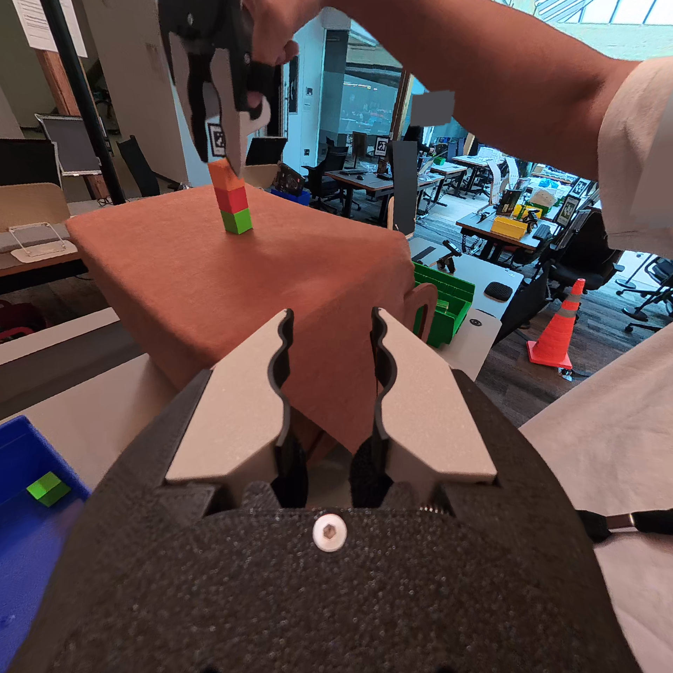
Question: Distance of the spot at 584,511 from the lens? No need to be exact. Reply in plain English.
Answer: Maybe 8 inches.

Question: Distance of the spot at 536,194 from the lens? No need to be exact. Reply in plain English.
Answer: Maybe 134 inches.

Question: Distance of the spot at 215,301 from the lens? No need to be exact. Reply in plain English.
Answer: Maybe 10 inches.

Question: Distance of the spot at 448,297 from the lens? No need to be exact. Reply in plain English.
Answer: Maybe 32 inches.

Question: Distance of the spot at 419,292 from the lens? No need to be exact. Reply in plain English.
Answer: Maybe 15 inches.

